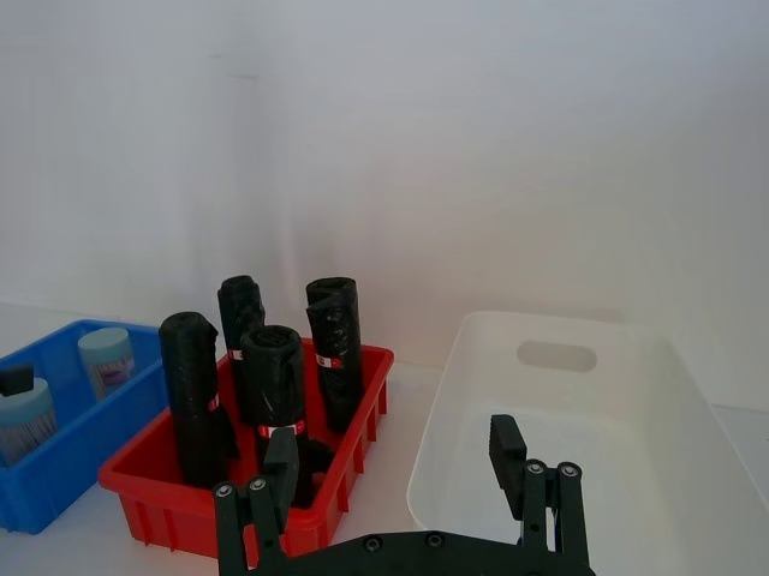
The black roll at x=332, y=297 measures 40 millimetres across.
Seen from the camera, the black roll at x=332, y=297 lies at a depth of 425 millimetres.
Going straight from the black roll at x=332, y=297 to the blue box at x=49, y=479 covers 272 millimetres.
From the viewpoint of this photo, the blue box is 379 millimetres away.
